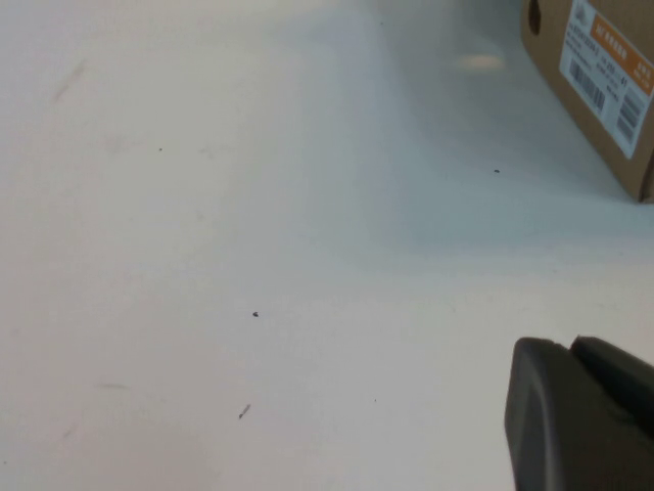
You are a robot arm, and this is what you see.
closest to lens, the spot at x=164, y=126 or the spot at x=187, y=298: The spot at x=187, y=298
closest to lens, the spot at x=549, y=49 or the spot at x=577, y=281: The spot at x=577, y=281
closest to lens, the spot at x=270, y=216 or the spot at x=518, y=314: The spot at x=518, y=314
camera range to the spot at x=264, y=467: 23.2 cm
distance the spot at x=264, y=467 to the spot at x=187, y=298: 9.8 cm
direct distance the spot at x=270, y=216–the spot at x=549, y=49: 23.2 cm
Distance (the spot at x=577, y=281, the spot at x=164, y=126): 27.4 cm
